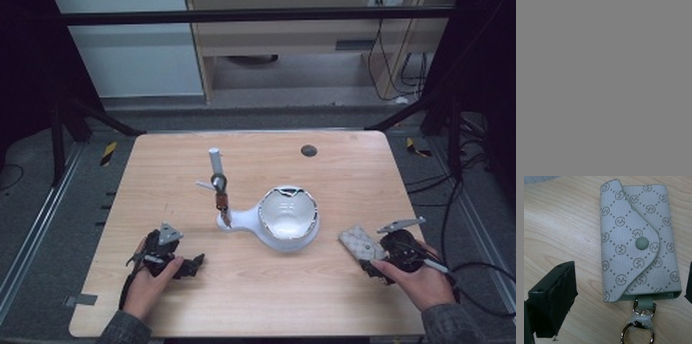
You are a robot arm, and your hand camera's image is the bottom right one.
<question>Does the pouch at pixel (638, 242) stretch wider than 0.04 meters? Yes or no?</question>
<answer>Yes.</answer>
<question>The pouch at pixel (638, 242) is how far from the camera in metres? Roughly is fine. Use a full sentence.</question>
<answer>Seen from the camera, the pouch at pixel (638, 242) lies at a depth of 0.12 meters.</answer>
